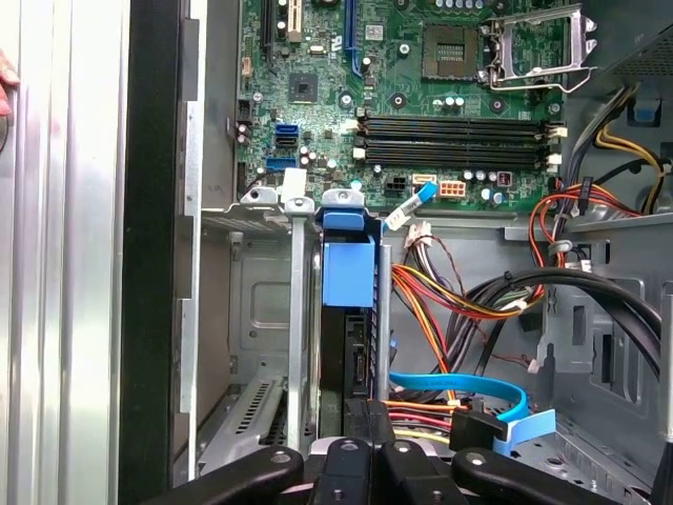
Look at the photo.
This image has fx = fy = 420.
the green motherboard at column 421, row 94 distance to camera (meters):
0.313
